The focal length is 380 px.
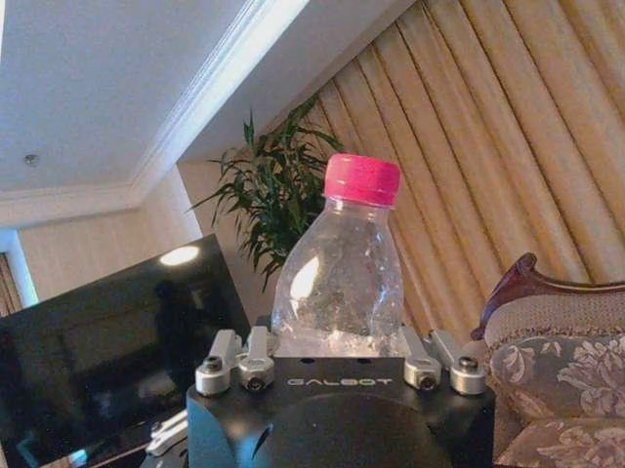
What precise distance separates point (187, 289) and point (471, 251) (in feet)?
5.65

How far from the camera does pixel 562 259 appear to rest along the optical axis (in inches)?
74.35

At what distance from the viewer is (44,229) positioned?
2.94 meters

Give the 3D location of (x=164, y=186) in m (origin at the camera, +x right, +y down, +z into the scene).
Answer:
(-1.120, -0.391, 2.968)

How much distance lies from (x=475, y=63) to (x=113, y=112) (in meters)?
2.10

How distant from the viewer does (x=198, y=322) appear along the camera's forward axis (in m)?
2.36

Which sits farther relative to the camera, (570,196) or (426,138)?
(426,138)

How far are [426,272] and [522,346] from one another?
111.6 cm

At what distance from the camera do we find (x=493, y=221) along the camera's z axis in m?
2.09

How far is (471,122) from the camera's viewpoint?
6.763 feet

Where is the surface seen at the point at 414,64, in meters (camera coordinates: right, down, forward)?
(0.621, -1.011, 2.228)

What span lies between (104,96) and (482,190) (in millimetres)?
2173

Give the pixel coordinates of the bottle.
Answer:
(340,278)

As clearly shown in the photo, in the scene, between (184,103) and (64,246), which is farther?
(64,246)

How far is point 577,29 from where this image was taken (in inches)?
66.25

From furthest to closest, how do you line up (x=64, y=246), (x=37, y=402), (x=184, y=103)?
(x=64, y=246) → (x=184, y=103) → (x=37, y=402)

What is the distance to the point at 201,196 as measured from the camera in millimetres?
2808

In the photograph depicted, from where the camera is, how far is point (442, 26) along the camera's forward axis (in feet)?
6.80
